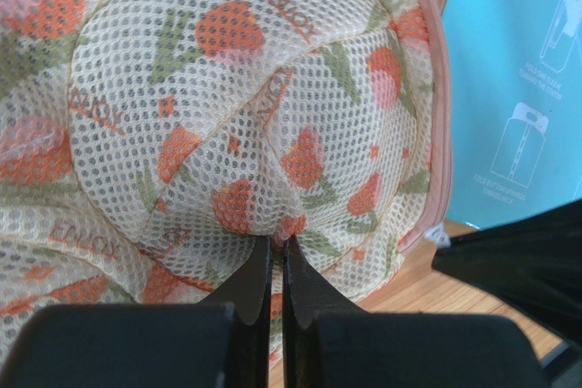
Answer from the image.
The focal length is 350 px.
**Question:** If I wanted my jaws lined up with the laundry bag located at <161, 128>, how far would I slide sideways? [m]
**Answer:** left 0.038 m

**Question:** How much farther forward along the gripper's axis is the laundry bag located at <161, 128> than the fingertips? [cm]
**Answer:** about 0.8 cm

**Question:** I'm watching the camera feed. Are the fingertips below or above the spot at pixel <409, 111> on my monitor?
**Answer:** below

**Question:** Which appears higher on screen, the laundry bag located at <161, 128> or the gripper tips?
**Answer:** the laundry bag located at <161, 128>

